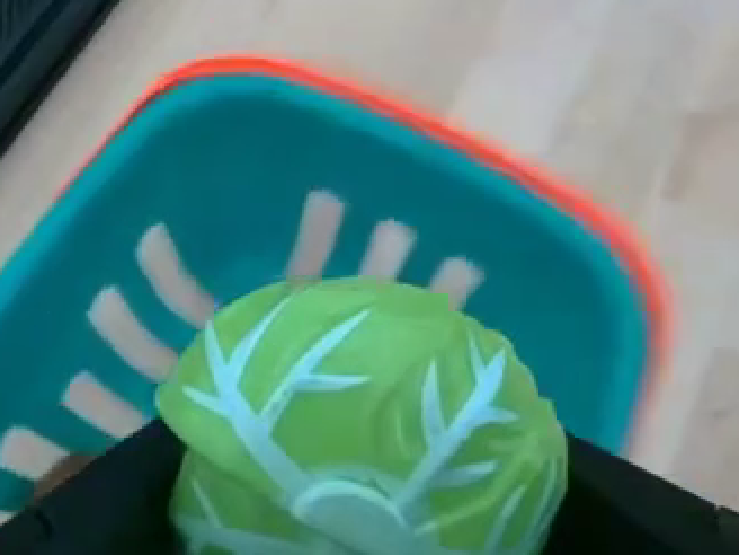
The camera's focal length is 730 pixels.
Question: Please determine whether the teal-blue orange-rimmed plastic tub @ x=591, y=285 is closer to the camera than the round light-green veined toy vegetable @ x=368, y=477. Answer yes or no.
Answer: no

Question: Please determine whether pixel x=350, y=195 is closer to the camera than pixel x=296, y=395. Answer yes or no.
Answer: no

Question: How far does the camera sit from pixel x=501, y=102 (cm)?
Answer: 34.1 cm

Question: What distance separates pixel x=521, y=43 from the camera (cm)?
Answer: 35.5 cm

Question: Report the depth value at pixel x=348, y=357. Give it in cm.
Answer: 7.9 cm

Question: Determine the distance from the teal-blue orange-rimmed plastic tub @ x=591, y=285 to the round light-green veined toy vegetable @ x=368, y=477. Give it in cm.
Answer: 15.1 cm

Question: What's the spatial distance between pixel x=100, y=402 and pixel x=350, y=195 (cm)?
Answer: 11.2 cm

